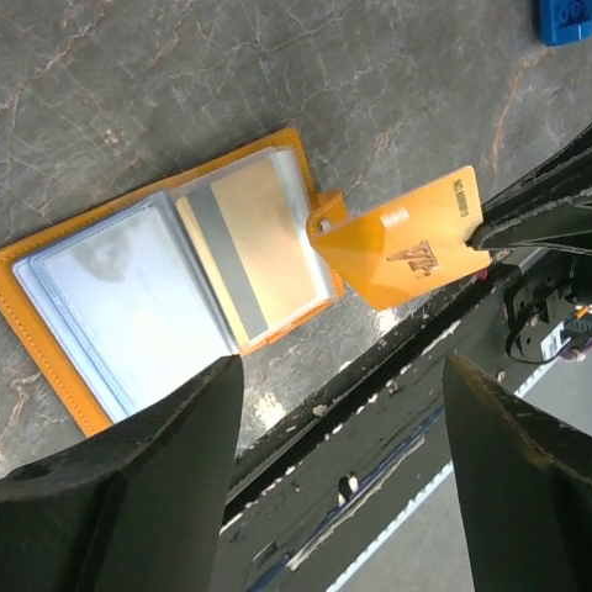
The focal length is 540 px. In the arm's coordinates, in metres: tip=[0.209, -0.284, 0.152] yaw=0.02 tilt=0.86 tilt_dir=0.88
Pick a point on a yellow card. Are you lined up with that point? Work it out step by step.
Yellow card: pixel (396, 252)
Where the gripper would land if it went straight down: (173, 279)
Error right in the picture: about 0.042 m
Error up in the picture: about 0.023 m
Picture right, in the arm's axes = (cos(yaw), sin(yaw)) = (cos(0.02), sin(0.02)) = (1.000, 0.020)
Picture up, in the arm's axes = (-sin(yaw), cos(yaw)) = (-0.020, 1.000)
Move = error right * picture right + error up * picture up = 0.042 * (1.000, 0.020) + 0.023 * (-0.020, 1.000) = (0.042, 0.024) m
Target = tip + move = (0.209, -0.284) + (0.042, 0.024) = (0.251, -0.260) m
Length of the move = sqrt(0.042^2 + 0.024^2) = 0.048 m
Lined up (within 0.02 m)? 0.048 >= 0.02, so no
